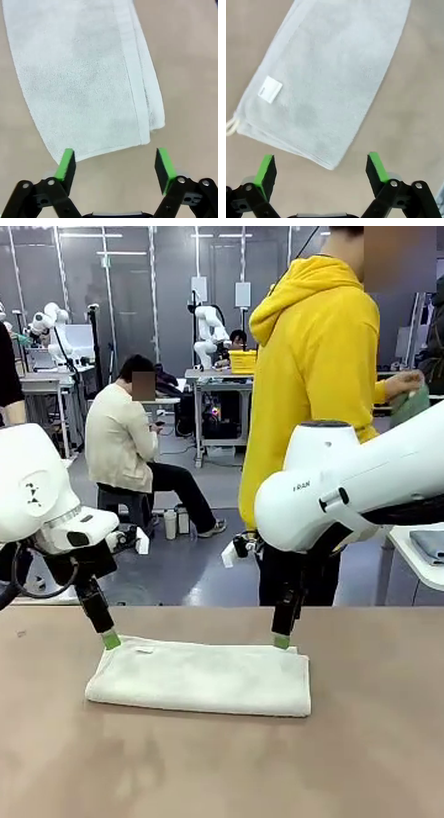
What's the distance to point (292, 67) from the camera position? Around 8.7 inches.
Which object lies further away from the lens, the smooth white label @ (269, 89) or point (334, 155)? Point (334, 155) is further away.
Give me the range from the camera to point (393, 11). Looks like 9.7 inches.
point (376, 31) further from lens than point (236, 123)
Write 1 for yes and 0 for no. 1
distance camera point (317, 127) Its depth is about 9.4 inches.
